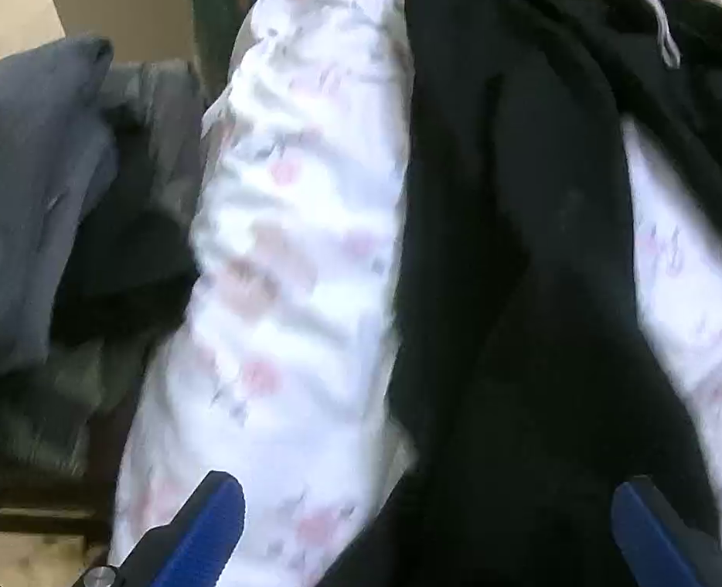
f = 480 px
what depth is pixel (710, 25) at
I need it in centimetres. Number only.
37.7
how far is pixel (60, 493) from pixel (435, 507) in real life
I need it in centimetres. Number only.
25.2
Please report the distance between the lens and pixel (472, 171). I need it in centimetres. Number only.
28.9
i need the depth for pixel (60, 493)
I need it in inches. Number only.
10.1
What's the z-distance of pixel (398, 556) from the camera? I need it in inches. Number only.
7.8
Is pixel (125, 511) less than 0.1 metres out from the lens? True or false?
false
